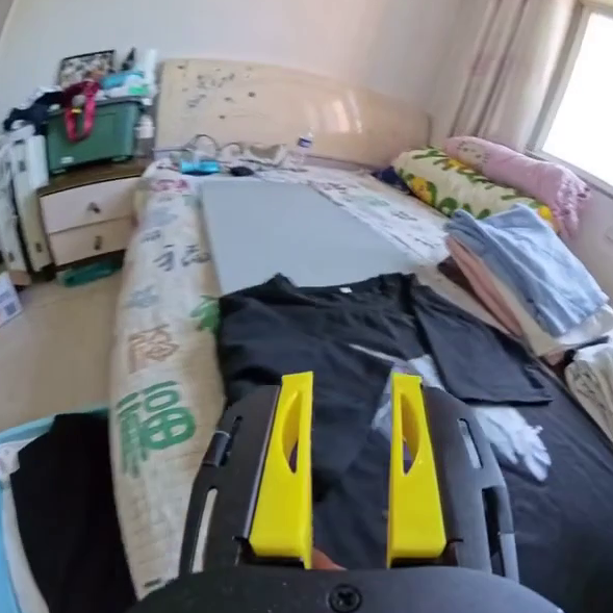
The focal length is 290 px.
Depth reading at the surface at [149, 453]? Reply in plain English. Roughly 10.9 inches.
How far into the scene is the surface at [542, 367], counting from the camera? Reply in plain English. About 18.2 inches.
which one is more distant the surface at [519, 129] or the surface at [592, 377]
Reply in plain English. The surface at [519, 129] is deeper.
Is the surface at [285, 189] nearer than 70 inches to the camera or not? yes
